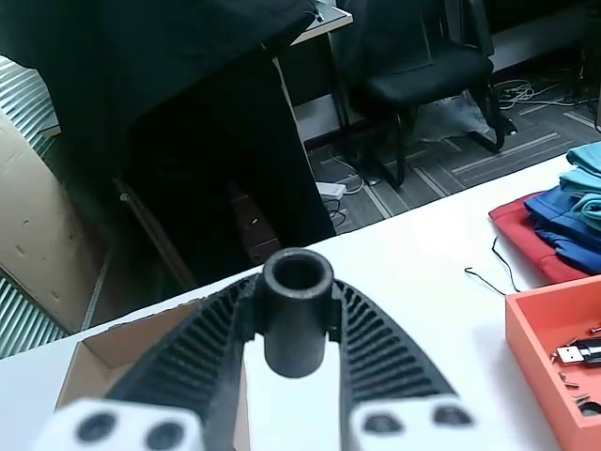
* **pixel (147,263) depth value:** 1.66 meters.
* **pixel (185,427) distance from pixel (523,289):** 0.36 meters.
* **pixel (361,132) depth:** 1.89 meters.
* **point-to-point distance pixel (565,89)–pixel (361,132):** 0.87 meters.
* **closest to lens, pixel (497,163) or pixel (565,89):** Pixel (497,163).
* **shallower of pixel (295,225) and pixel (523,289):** Pixel (523,289).
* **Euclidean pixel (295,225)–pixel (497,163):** 0.93 meters.
